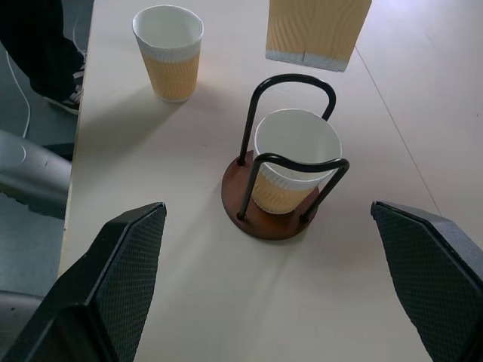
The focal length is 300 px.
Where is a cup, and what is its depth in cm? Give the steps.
Position in the image: (168, 30)
Endpoints: (141, 53), (199, 53)
Size in the image = 199 - 141 = 58 px
Physical size: about 6.0 cm
Distance from the camera = focal length * physical size / size in the image = 300 * 6.0 / 58 = 31.0 cm
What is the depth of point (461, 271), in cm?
6.3
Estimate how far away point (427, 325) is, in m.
0.07
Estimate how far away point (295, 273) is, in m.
0.28
